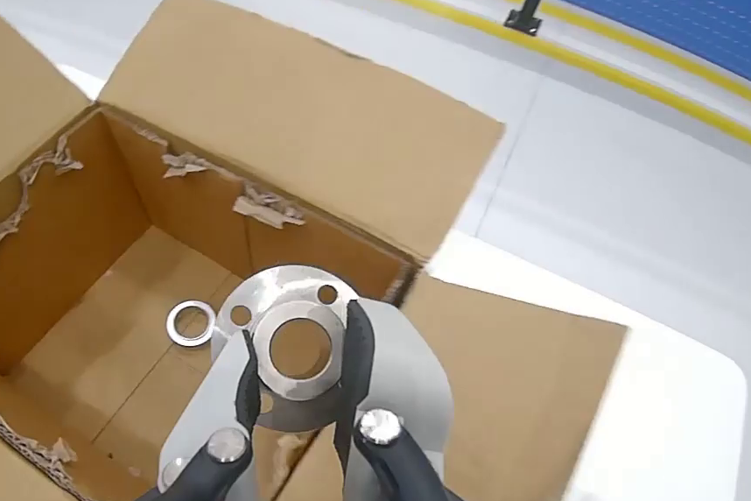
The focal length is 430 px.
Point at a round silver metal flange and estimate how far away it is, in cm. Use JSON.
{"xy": [178, 338], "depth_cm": 42.5}
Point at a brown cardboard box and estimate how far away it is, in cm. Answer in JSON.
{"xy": [10, 232], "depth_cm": 34.2}
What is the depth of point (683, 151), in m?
1.459
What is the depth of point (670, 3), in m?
1.410
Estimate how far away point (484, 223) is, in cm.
126.4
